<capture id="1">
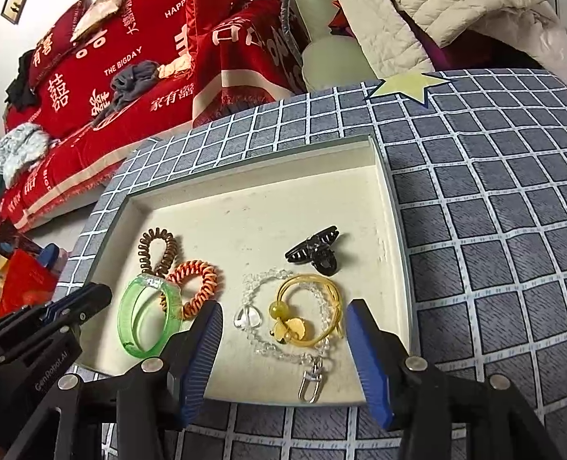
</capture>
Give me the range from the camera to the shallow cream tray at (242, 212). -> 28cm
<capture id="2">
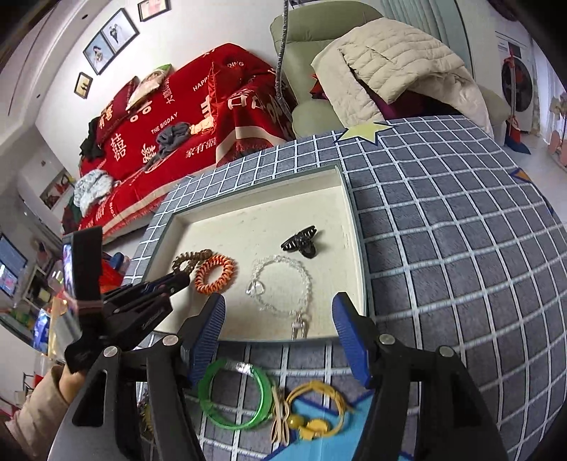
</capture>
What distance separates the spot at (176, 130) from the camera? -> 122cm
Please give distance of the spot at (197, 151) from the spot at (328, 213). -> 98cm
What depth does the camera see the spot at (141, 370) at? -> 6cm
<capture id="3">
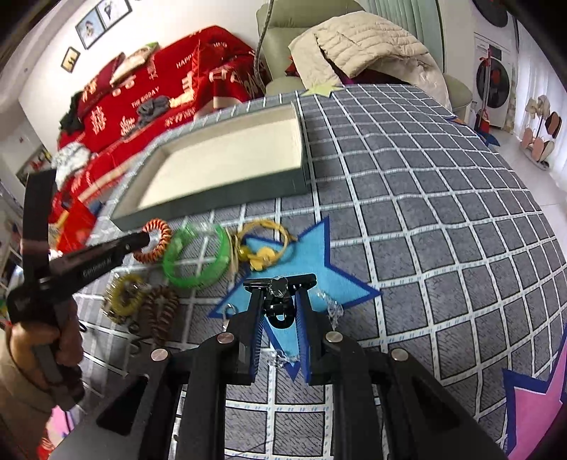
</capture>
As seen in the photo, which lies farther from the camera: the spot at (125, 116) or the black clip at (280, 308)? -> the spot at (125, 116)
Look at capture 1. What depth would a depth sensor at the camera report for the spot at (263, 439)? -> 15cm
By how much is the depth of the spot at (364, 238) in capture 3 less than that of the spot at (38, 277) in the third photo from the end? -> 29cm
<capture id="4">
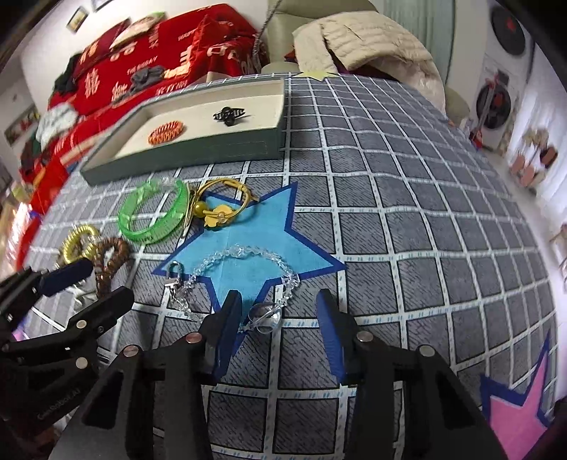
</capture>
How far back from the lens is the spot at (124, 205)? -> 18cm
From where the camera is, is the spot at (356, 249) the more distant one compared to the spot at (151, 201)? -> no
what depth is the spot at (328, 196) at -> 17cm
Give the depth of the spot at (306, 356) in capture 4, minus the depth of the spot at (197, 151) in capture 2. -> -90cm
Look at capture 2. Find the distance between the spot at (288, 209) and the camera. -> 29cm
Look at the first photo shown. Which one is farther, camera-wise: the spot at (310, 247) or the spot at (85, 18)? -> the spot at (85, 18)
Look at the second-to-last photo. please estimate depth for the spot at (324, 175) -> 24cm
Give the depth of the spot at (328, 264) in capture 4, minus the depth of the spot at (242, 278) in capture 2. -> -11cm
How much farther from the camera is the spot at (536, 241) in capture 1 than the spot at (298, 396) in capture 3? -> 4cm
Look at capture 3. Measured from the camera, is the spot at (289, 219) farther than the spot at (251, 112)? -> no
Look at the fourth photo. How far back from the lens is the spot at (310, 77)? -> 38cm
